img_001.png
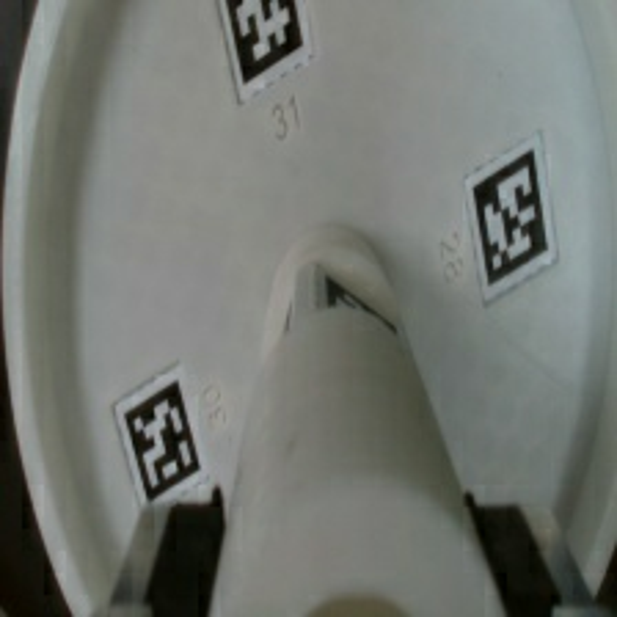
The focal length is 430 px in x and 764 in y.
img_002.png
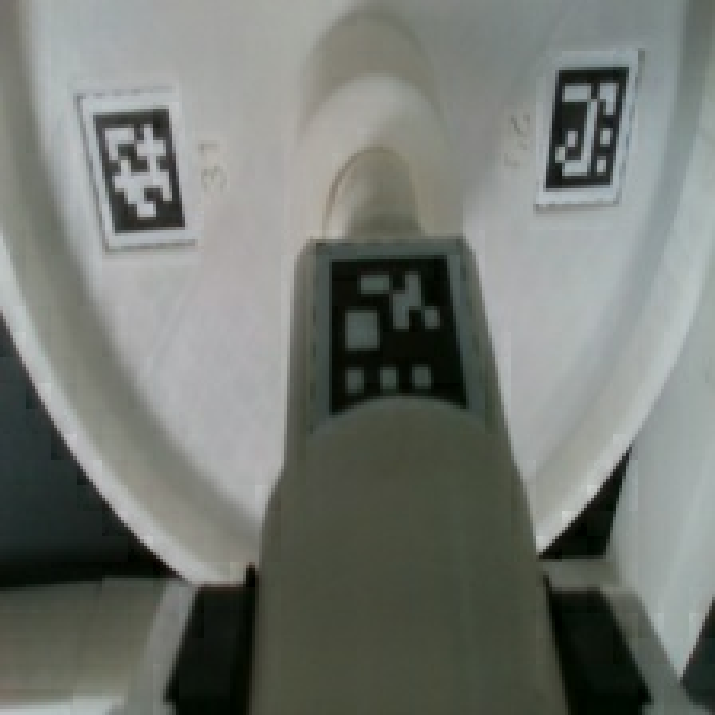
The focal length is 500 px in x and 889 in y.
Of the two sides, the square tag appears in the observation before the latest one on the right.
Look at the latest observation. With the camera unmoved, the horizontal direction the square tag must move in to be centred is left.
